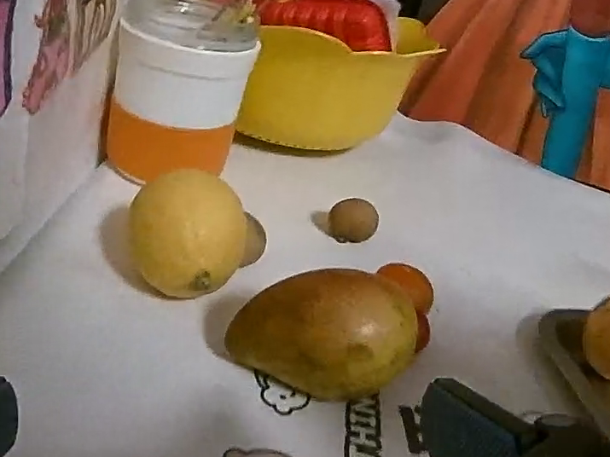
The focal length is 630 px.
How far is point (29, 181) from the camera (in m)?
0.26
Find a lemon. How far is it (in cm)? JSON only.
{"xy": [187, 221], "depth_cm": 27.0}
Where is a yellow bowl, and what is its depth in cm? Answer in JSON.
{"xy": [315, 94], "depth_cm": 41.8}
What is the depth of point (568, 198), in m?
0.52
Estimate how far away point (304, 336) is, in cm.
23.1
